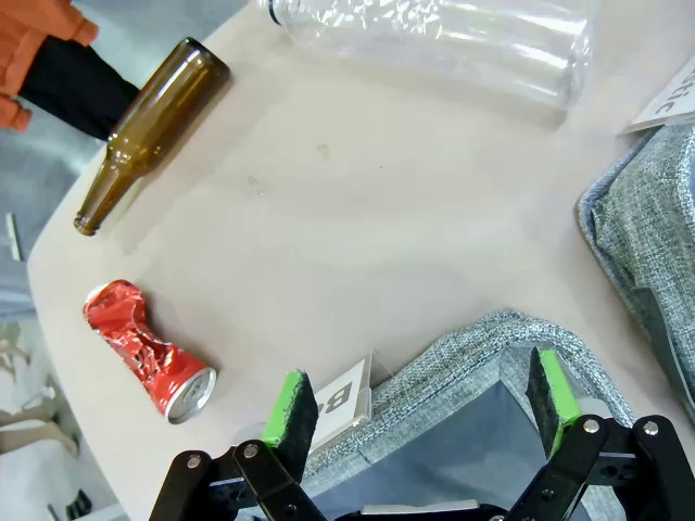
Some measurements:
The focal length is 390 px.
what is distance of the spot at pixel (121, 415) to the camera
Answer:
11.8 inches.
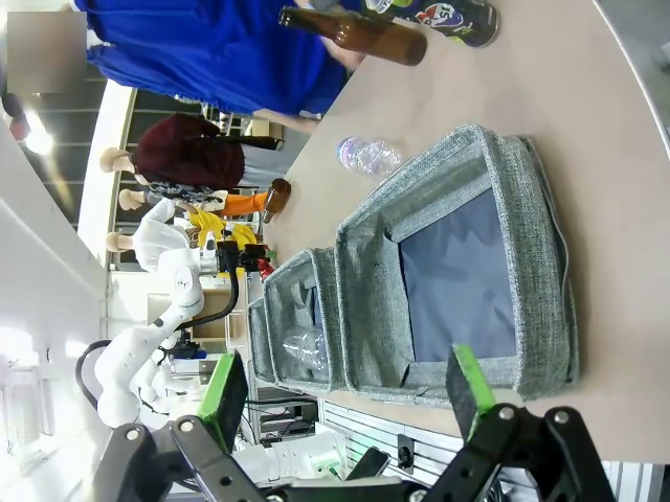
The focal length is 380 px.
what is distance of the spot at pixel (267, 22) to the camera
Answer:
24.6 inches.
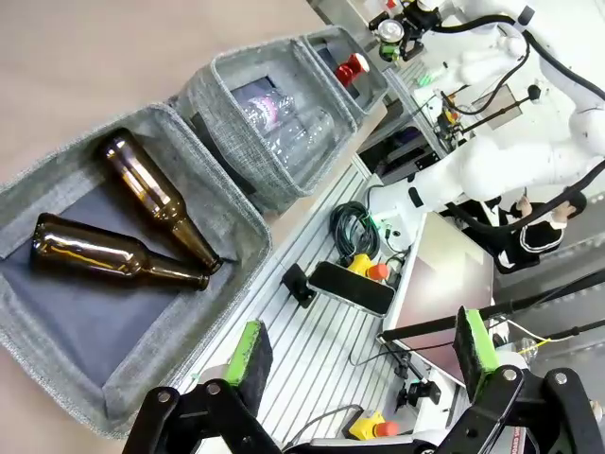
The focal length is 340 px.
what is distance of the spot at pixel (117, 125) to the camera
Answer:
12.2 inches.
